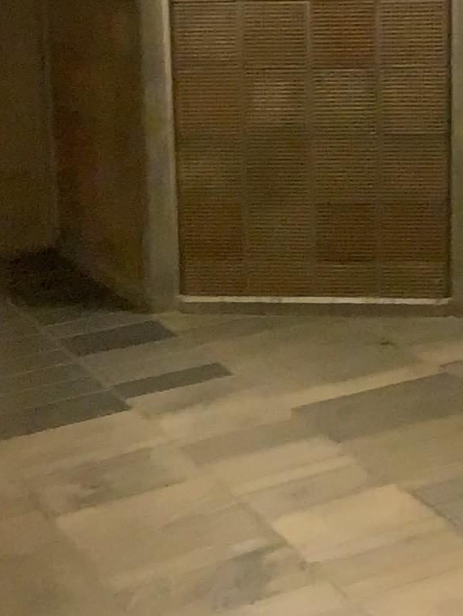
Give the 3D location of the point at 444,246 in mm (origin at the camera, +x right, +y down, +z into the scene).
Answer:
(800, -230, 4669)

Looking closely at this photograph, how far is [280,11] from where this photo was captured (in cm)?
446

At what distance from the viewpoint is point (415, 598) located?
2855 mm

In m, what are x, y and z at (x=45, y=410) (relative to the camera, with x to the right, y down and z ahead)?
(-0.57, 0.31, 3.96)

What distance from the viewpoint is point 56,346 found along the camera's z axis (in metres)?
4.52

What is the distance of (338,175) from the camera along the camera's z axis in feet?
15.2

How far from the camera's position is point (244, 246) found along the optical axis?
4.77 m

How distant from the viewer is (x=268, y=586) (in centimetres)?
293

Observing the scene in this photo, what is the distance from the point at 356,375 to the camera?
4.14m

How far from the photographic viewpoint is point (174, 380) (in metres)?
4.15

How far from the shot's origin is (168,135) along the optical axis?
4619mm
